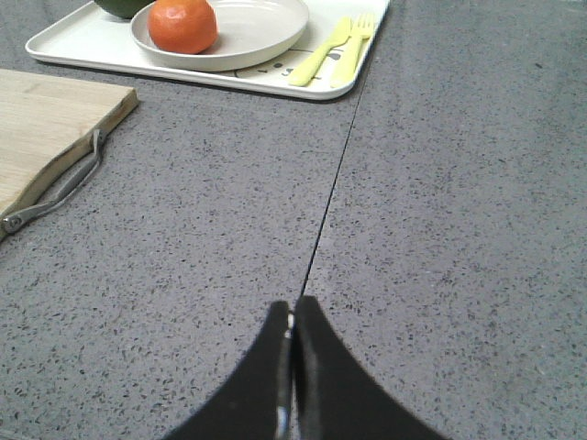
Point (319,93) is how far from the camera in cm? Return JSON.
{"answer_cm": 42.9}
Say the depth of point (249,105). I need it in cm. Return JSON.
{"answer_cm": 43.8}
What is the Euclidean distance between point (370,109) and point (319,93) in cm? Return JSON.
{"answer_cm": 5.0}
